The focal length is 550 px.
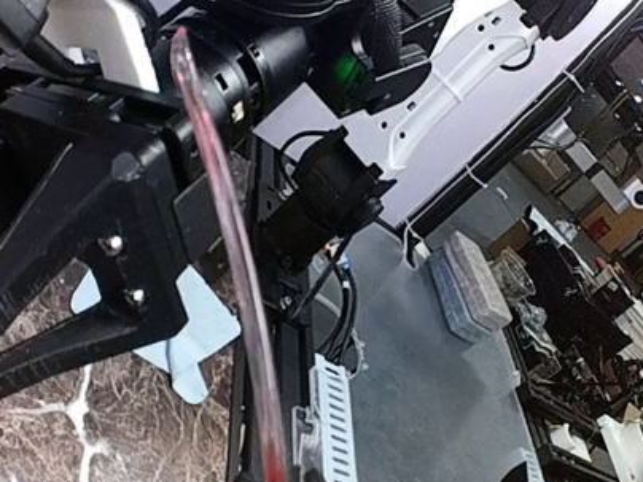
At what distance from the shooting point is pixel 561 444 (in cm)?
74.7

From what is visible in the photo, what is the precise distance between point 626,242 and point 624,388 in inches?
72.05

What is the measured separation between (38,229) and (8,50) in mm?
49

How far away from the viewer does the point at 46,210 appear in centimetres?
12.1

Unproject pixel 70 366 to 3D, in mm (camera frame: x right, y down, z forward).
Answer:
(-69, 36, 139)

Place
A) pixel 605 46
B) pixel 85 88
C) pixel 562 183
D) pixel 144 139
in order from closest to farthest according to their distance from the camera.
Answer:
pixel 144 139 → pixel 85 88 → pixel 605 46 → pixel 562 183

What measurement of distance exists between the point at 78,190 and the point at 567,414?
0.893 meters

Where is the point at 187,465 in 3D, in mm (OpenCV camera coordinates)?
(-85, 149, 333)

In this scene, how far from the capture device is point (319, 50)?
0.760 ft

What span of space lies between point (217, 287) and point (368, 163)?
0.568 ft

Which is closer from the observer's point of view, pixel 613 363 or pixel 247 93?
pixel 247 93

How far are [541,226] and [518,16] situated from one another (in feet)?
11.519

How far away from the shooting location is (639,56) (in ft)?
13.492

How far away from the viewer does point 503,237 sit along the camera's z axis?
3850mm

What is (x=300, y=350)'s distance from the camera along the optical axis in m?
0.499

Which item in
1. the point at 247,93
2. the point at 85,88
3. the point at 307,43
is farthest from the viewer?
the point at 307,43

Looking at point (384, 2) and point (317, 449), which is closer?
point (384, 2)

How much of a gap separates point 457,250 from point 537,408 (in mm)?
277

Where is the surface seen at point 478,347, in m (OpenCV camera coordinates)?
(0.234, 0.159, 0.784)

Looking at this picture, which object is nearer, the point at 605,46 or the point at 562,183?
the point at 605,46

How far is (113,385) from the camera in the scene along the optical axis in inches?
13.15

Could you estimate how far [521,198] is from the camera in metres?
4.420

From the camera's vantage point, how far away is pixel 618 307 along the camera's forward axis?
3606 millimetres
